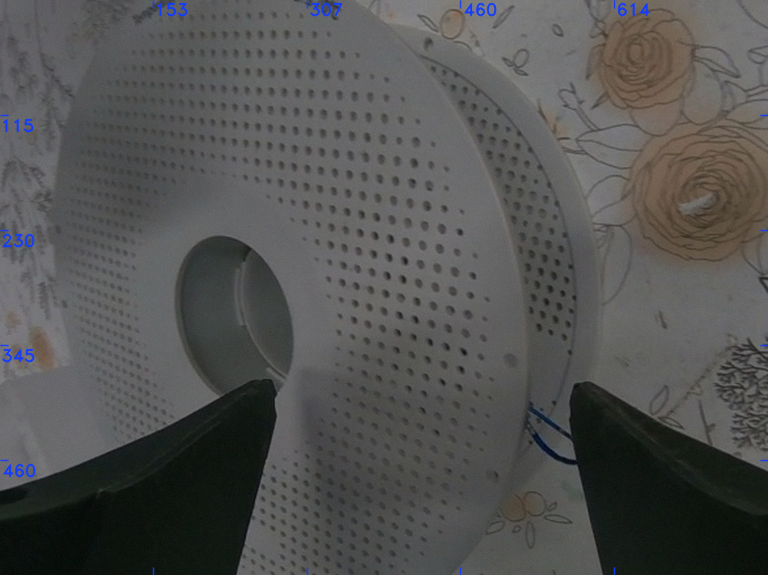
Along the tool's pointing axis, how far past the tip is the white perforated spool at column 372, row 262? about 2.0 cm
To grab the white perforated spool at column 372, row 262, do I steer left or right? left
